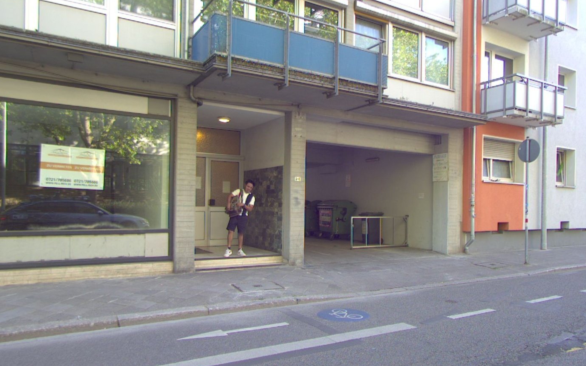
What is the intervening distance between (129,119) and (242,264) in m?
3.66

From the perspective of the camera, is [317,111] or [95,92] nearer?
[95,92]

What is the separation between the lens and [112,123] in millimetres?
8914

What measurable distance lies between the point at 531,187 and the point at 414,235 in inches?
174

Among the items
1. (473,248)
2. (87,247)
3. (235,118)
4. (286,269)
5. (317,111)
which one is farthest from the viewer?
(473,248)

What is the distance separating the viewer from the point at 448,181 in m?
12.2

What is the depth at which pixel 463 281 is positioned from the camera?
27.3ft

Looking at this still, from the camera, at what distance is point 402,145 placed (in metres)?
12.1

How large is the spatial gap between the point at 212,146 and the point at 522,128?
10.0 meters

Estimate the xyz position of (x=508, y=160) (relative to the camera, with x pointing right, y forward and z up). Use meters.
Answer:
(7.18, 14.10, 0.73)

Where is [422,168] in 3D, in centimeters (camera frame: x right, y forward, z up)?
(402, 1310, 42)

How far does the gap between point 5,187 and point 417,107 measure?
57.9 ft

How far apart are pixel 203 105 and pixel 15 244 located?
171 inches

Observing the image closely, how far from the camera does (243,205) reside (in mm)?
9155

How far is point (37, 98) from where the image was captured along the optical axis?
23.2ft

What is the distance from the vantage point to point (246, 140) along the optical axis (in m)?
11.4

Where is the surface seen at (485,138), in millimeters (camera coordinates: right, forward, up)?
(6040, 13330, 1355)

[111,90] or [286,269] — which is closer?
[111,90]

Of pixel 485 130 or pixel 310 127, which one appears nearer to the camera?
pixel 310 127

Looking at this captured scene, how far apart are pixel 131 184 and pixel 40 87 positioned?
4913mm

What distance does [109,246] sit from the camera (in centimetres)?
761

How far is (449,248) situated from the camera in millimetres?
12168

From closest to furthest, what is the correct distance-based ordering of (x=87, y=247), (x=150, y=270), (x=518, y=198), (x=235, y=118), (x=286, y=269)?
(x=87, y=247) < (x=150, y=270) < (x=286, y=269) < (x=235, y=118) < (x=518, y=198)
